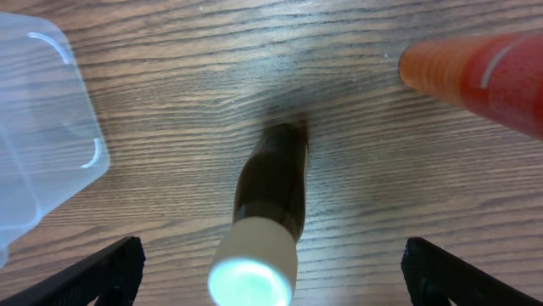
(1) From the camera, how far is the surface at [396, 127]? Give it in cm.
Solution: Roughly 17.3 centimeters.
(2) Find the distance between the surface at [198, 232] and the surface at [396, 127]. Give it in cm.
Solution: My estimate is 16.9 centimeters.
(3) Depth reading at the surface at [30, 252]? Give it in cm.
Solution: 26.6 centimeters from the camera.
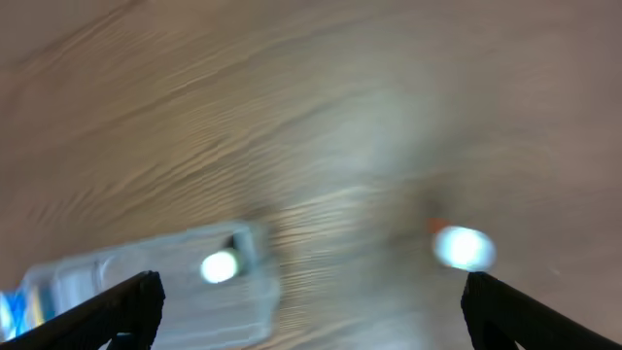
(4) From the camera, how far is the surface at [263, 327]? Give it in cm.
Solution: Roughly 43.1 centimeters.
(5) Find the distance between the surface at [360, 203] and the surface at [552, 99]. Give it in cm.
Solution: My estimate is 25.1 centimeters.
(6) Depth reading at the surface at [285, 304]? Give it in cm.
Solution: 42.5 centimeters from the camera.
